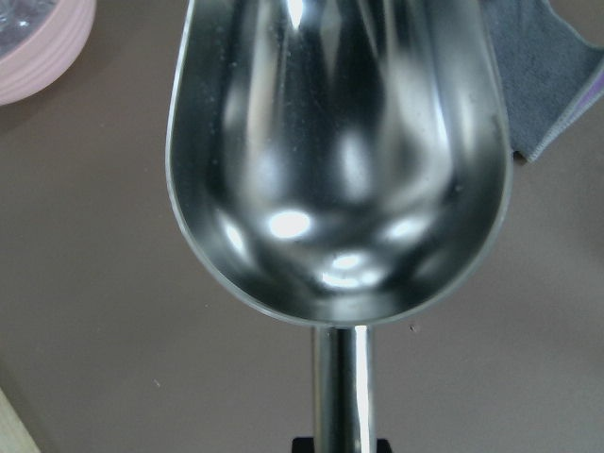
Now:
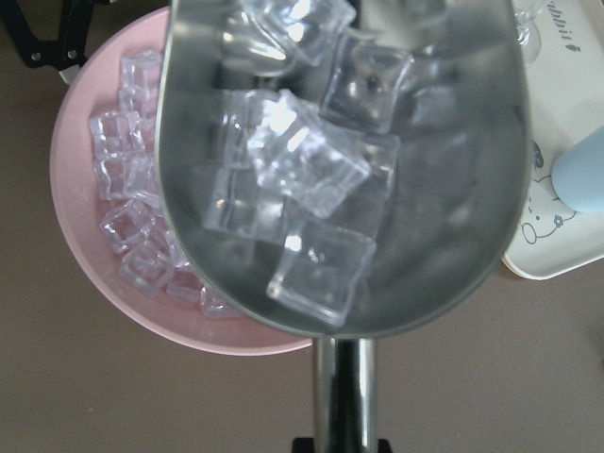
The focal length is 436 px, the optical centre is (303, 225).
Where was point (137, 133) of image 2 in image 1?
out of view
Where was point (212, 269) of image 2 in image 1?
moved
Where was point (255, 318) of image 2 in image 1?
moved
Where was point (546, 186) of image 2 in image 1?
out of view
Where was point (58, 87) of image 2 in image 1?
out of view
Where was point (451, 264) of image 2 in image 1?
moved
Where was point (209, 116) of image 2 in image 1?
out of view
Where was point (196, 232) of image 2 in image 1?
moved
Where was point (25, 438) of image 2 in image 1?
out of view
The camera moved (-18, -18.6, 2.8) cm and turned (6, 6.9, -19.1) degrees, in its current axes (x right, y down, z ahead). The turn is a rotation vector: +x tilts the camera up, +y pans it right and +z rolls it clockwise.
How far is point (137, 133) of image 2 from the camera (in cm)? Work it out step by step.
Same point in image 1: out of view, so can't triangulate
Depth ≈ 24.5 cm
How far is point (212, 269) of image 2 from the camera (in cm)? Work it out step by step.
Same point in image 1: it moved, so can't triangulate
Depth ≈ 11.1 cm
